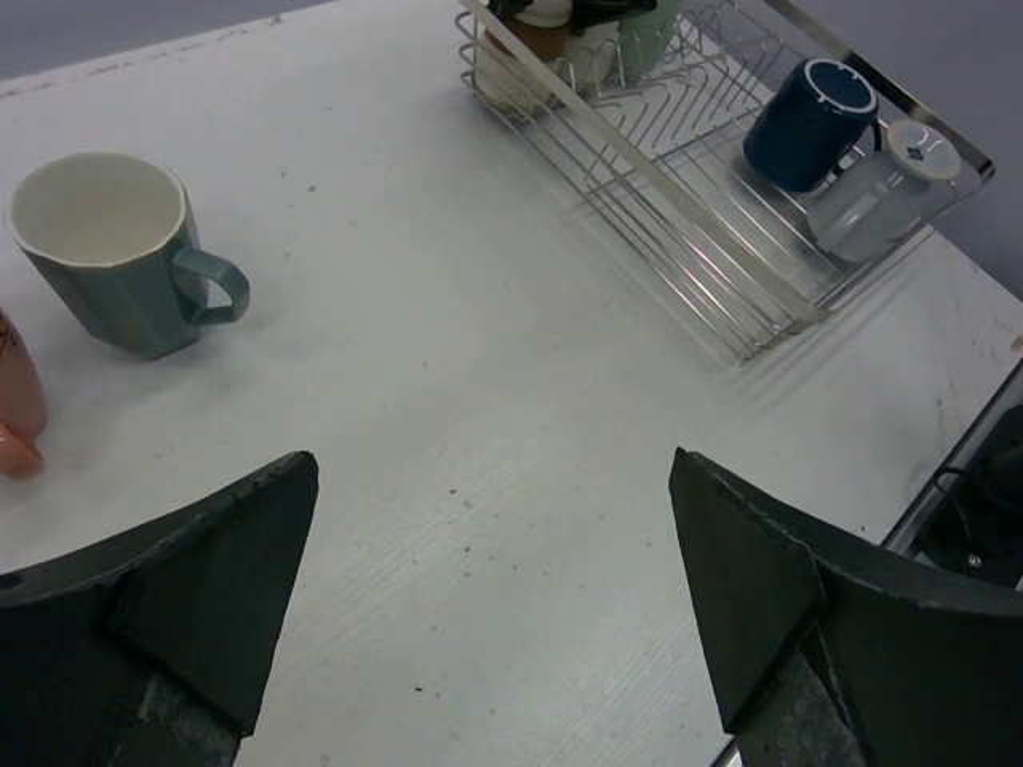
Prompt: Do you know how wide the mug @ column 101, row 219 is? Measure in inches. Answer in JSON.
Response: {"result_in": 3.2}

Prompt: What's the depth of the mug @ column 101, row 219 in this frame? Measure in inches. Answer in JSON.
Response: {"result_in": 12.7}

